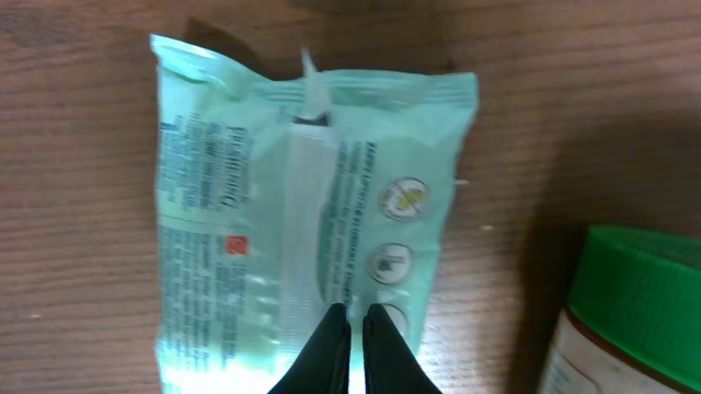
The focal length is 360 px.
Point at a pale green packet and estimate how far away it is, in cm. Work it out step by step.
Location: (286, 193)
Endpoints: (158, 214), (446, 214)
Apparent span = 446 - 158 = 288 px
Real span ≈ 7.4 cm
Distance from the camera = focal length * real span / apparent span = 360 * 7.4 / 288 = 9.2 cm
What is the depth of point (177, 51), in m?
0.089
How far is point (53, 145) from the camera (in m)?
0.106
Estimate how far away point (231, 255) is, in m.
0.090
